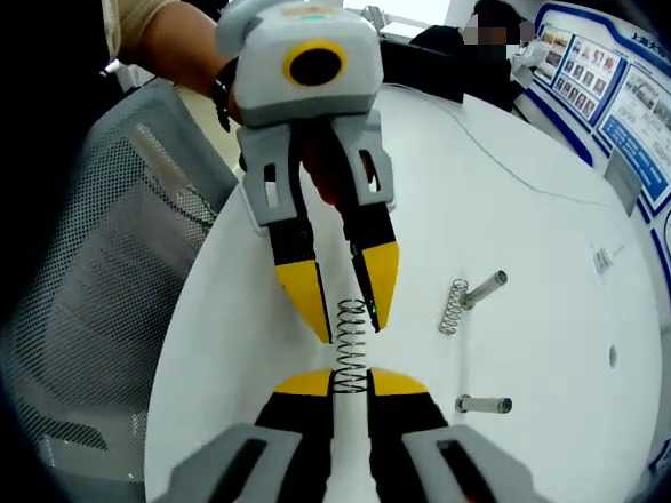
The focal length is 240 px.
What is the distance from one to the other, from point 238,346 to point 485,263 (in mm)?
251

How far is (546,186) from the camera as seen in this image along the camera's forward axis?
317mm

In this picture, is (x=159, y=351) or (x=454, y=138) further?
(x=454, y=138)

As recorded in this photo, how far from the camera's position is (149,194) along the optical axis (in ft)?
0.618

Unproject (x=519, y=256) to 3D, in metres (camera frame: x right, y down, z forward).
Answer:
(0.221, 0.005, 0.229)

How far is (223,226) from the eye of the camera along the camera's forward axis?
0.228 metres

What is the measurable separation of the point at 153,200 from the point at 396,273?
0.793 ft

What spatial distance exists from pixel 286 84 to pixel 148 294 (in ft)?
0.744

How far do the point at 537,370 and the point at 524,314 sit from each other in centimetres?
6.6

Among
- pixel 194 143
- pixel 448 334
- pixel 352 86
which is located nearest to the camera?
pixel 352 86

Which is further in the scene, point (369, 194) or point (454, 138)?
point (454, 138)

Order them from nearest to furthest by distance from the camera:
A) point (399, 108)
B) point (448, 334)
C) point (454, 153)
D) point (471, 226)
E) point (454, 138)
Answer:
point (448, 334), point (471, 226), point (454, 153), point (454, 138), point (399, 108)

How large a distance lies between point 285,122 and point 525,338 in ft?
0.923

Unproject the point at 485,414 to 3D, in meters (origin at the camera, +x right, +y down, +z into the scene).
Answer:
(0.127, 0.142, 0.143)

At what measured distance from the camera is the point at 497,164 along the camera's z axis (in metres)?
0.324

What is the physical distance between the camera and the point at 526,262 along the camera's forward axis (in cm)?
22.5

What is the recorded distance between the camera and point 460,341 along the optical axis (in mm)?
179

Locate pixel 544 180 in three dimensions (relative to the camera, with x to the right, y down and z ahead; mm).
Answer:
(411, -146, 328)

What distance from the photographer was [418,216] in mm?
246

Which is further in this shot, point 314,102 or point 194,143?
point 194,143

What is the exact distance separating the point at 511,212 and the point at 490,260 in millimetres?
107

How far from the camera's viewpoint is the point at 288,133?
0.123 meters

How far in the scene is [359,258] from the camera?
125 millimetres
